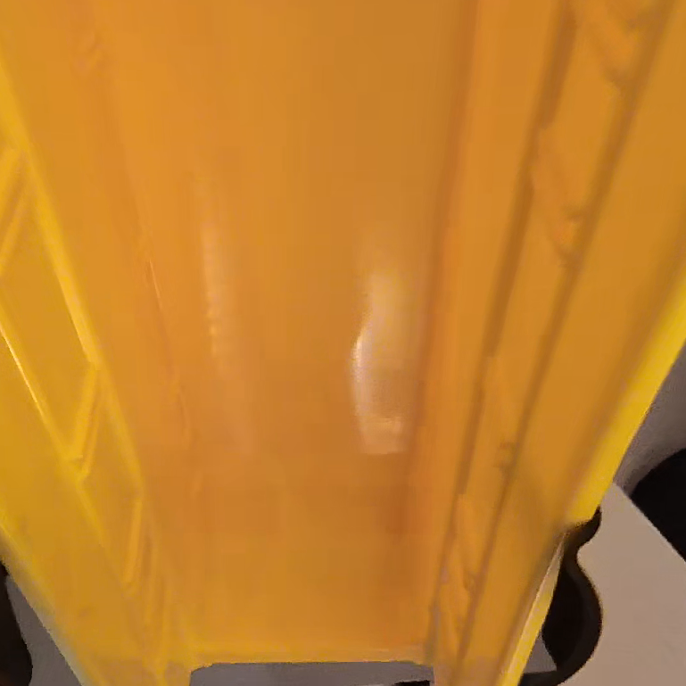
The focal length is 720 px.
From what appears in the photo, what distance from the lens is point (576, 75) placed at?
0.382ft

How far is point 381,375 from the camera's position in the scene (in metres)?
0.24

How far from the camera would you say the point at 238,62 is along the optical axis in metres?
0.19

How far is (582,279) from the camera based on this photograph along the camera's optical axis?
11.1 cm

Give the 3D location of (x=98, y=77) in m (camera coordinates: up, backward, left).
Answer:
(0.056, -0.176, 0.056)

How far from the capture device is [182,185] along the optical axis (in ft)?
0.67

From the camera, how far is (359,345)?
0.759 feet

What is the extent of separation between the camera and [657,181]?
3.69 inches

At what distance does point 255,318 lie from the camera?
22.5 centimetres

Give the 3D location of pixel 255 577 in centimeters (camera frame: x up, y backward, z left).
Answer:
(-8.8, -25.4, 3.3)

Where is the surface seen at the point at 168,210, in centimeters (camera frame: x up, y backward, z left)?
(3.3, -20.7, 4.8)

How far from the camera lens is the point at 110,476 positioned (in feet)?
0.52
